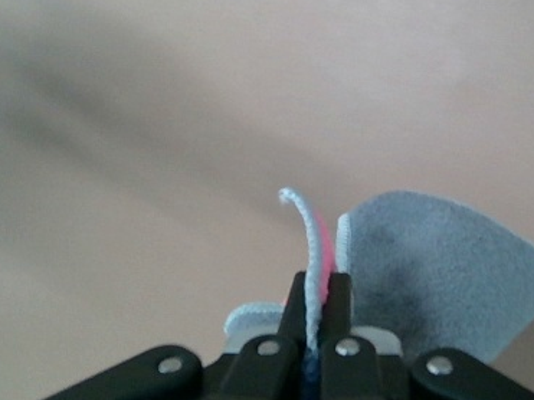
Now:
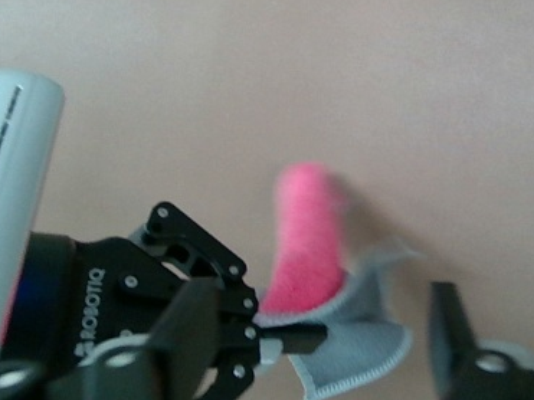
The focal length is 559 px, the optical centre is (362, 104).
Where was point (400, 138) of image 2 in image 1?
[226, 80]
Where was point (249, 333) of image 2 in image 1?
moved
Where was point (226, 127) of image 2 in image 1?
[72, 31]
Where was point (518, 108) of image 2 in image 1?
[331, 77]
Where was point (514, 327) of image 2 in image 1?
[281, 263]
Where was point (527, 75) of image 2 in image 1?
[345, 49]
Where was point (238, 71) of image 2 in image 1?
out of view
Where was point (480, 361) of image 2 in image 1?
on the gripper
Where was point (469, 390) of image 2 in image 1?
on the gripper
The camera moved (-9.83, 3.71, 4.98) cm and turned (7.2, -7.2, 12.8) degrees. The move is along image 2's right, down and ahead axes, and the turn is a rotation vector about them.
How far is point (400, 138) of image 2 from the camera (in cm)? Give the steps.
Match in image 1: (226, 80)
Lens distortion: small
With the camera's turn undone = (226, 80) rotated by (-7.2, 7.2, -12.8) degrees = (303, 172)
Shift in x = 303 - 400 = -97 px
Pixels from centre = 303 - 362 = -59 px
Depth = (focal length * move right - pixels from centre * move ahead) / shift = (559 * (-9.83) - (-59) * 4.98) / (-97) = (-5494.97 - (-293.82)) / (-97) = -5201.15 / (-97) = 53.6 cm
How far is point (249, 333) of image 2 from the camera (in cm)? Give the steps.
Match in image 1: it moved, so can't triangulate
Depth: about 25.3 cm
